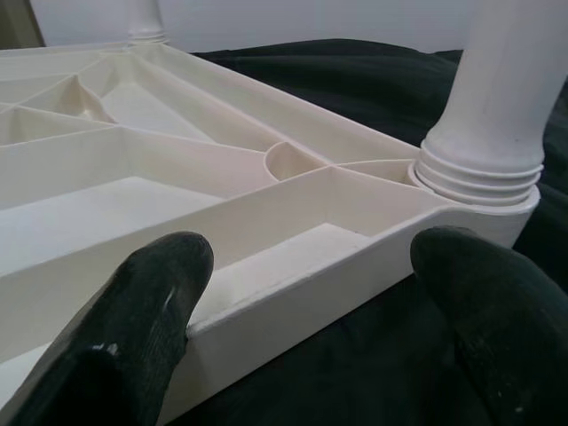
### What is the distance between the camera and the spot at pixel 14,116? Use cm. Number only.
22.6

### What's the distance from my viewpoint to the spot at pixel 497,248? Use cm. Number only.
7.8

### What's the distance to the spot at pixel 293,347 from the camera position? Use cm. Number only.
12.6

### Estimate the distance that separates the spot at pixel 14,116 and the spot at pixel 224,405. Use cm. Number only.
22.5

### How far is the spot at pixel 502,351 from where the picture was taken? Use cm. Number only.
6.5

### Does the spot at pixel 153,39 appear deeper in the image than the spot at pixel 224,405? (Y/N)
Y

